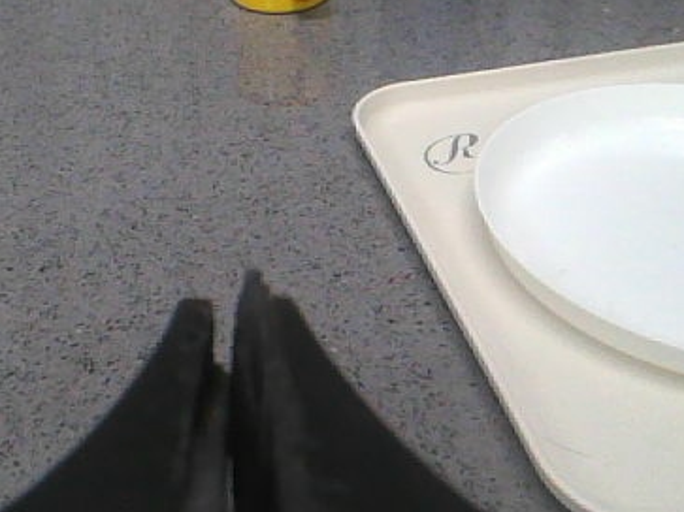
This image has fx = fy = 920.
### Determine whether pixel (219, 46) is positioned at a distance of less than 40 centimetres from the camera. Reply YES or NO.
NO

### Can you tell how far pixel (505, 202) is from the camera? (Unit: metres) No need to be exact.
approximately 0.40 metres

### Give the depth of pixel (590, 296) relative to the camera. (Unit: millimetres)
approximately 363 millimetres

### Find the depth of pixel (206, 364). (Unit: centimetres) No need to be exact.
approximately 10 centimetres

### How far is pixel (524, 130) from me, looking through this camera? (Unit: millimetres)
approximately 430 millimetres

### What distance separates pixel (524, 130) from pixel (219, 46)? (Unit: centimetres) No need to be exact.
approximately 20 centimetres

